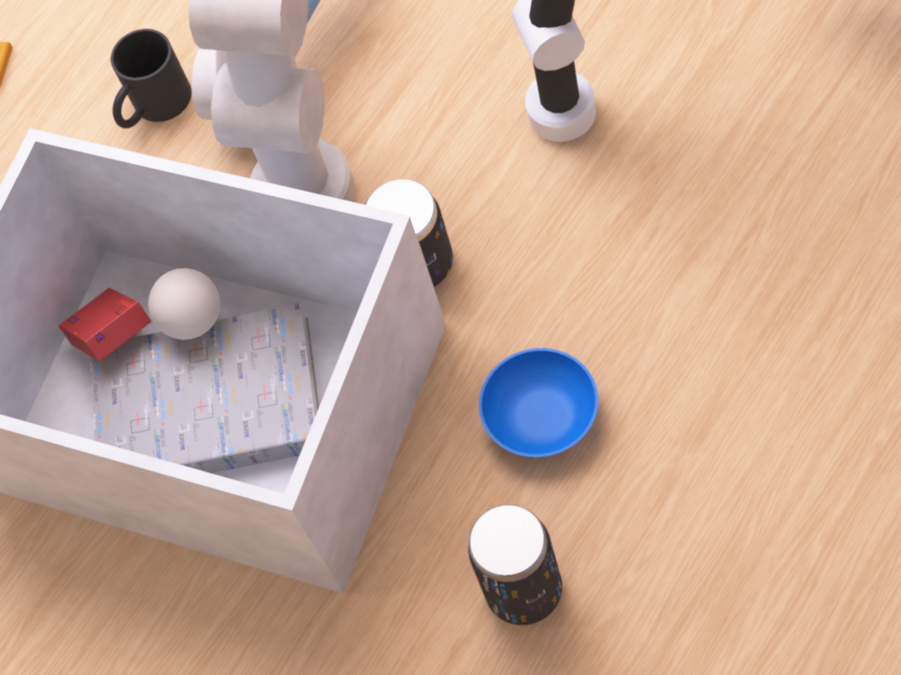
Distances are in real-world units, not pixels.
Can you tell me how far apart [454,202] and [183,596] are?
501mm

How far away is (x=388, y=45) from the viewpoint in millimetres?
2004

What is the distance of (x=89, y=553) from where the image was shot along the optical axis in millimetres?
1776

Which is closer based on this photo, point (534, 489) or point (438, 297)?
point (534, 489)

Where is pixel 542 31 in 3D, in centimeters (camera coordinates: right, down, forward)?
(9.0, -30.1, 176.0)

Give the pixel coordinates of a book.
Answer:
[211, 393]

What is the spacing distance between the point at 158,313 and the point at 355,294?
0.647 ft

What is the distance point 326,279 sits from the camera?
1.80m

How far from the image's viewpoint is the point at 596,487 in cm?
172.9

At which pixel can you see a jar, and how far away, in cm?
(515, 565), 156.3 cm

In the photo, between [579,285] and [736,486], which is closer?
[736,486]

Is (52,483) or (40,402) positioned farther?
(40,402)

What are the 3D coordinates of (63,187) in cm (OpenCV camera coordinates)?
(-39.2, -15.2, 181.3)

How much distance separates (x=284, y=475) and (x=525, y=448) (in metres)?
0.24

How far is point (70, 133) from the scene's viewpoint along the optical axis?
6.608 feet

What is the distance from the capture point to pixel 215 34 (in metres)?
1.67

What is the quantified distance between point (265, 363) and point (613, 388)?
1.148 ft

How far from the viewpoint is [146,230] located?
184.6cm

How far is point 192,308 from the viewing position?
5.825 feet
